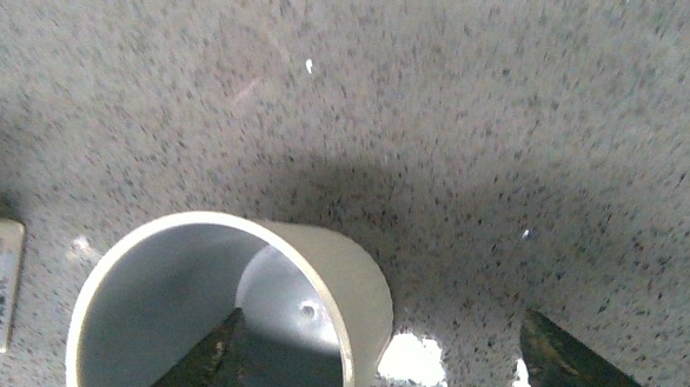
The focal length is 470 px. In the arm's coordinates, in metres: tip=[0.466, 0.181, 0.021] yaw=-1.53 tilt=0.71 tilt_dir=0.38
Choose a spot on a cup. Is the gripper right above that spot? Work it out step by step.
Cup: at (292, 327)
Where the gripper would land: (421, 301)
Error right in the picture ≈ -0.057 m
Error up in the picture ≈ -0.014 m
Picture right, in the arm's axes = (cos(yaw), sin(yaw)) = (cos(-1.53), sin(-1.53)) = (0.041, -0.999)
Picture up, in the arm's axes = (-sin(yaw), cos(yaw)) = (0.999, 0.041)
Move = error right * picture right + error up * picture up = -0.057 * (0.041, -0.999) + (-0.014) * (0.999, 0.041) = (-0.016, 0.056) m
Target = tip + move = (0.466, 0.181) + (-0.016, 0.056) = (0.450, 0.237) m
Length of the move = sqrt((-0.016)^2 + 0.056^2) = 0.058 m
Lined up (within 0.02 m)? 0.058 >= 0.02, so no
